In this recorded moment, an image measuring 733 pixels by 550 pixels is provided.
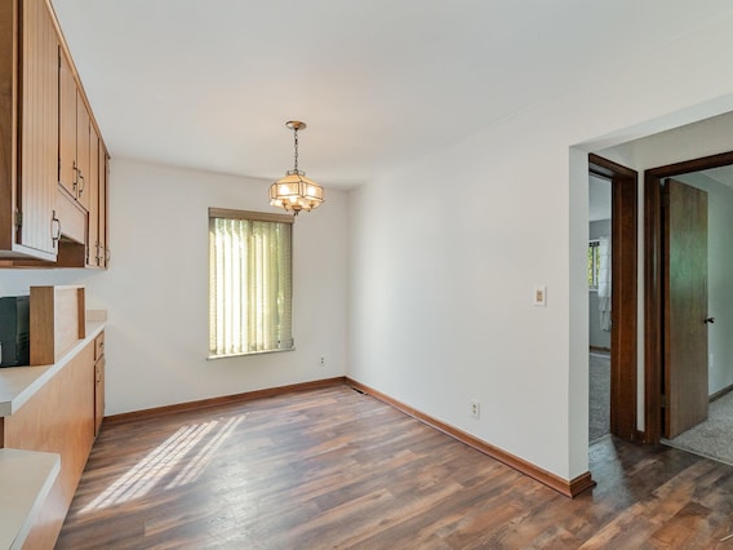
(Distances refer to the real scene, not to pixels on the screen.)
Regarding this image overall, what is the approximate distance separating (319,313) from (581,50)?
3689mm

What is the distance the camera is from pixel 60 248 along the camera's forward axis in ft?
8.79

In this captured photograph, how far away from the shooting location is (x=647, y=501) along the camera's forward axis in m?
2.22

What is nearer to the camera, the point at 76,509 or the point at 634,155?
the point at 76,509

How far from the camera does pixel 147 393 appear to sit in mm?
3849

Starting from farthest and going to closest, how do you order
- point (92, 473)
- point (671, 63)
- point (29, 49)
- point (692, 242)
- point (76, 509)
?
point (692, 242)
point (92, 473)
point (76, 509)
point (671, 63)
point (29, 49)

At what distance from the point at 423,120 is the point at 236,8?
150cm

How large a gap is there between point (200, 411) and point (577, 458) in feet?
11.2

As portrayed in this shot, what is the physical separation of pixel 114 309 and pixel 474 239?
10.9ft

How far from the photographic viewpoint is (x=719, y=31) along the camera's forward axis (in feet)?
5.55

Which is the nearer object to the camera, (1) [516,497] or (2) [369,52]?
(2) [369,52]

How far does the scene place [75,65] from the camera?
213cm

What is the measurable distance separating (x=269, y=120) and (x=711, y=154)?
10.4 ft

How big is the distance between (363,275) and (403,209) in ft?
3.50

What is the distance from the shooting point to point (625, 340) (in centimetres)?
306

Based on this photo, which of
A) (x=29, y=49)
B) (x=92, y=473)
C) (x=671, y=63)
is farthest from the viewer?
(x=92, y=473)

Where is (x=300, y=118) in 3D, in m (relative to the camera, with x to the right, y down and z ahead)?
(-0.46, -1.11, 2.76)

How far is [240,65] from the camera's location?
6.88ft

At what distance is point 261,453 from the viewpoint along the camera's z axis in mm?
3008

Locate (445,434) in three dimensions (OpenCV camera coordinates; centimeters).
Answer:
(68, 136, 328)

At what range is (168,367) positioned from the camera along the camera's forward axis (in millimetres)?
3950

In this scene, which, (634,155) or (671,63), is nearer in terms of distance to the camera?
(671,63)

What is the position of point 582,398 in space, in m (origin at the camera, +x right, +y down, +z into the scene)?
(1.39, 0.79, 2.43)
